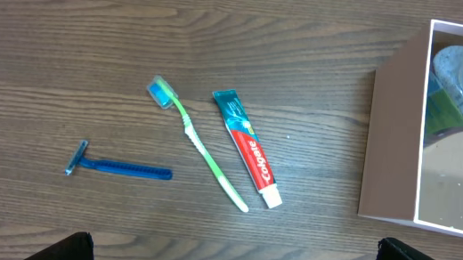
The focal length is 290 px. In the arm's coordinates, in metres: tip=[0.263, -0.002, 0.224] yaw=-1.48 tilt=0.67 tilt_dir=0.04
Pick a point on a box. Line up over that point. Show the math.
Box: at (441, 188)
Where the gripper would land: (227, 218)
Error right in the picture ~ 0.246 m
Error up in the picture ~ 0.035 m
Picture right, in the arm's axes = (cos(yaw), sin(yaw)) = (cos(-1.48), sin(-1.48)) = (0.091, -0.996)
Picture up, in the arm's axes = (-sin(yaw), cos(yaw)) = (0.996, 0.091)
Move = error right * picture right + error up * picture up = 0.246 * (0.091, -0.996) + 0.035 * (0.996, 0.091) = (0.057, -0.242) m
Goal = tip + move = (0.263, -0.002) + (0.057, -0.242) = (0.320, -0.244) m
Length of the move = sqrt(0.057**2 + (-0.242)**2) = 0.249 m
Already lined up (within 0.02 m)? 0.249 >= 0.02, so no
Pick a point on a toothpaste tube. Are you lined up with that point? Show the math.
Toothpaste tube: at (237, 121)
Where the gripper would land: (227, 218)
Error right in the picture ~ 0.009 m
Error up in the picture ~ 0.107 m
Picture right, in the arm's axes = (cos(yaw), sin(yaw)) = (cos(-1.48), sin(-1.48)) = (0.091, -0.996)
Picture up, in the arm's axes = (-sin(yaw), cos(yaw)) = (0.996, 0.091)
Move = error right * picture right + error up * picture up = 0.009 * (0.091, -0.996) + 0.107 * (0.996, 0.091) = (0.107, 0.001) m
Goal = tip + move = (0.263, -0.002) + (0.107, 0.001) = (0.370, -0.001) m
Length of the move = sqrt(0.107**2 + 0.001**2) = 0.107 m
Lined up (within 0.02 m)? 0.107 >= 0.02, so no
